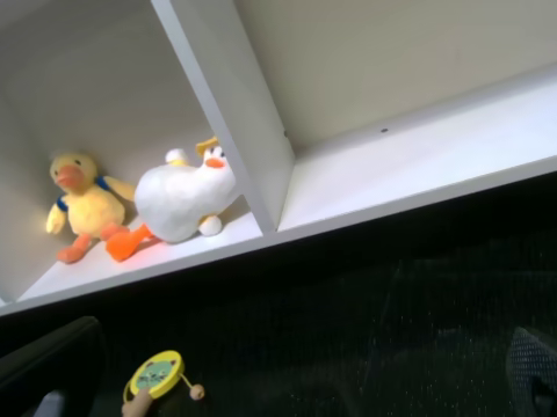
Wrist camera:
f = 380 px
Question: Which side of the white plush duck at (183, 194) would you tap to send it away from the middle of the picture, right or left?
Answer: right

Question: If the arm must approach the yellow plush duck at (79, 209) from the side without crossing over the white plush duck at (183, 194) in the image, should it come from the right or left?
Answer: left

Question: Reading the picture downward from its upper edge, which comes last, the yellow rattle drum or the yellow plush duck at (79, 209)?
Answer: the yellow rattle drum

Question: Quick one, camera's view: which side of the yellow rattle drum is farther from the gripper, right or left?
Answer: left

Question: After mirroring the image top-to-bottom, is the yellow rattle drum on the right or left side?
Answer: left

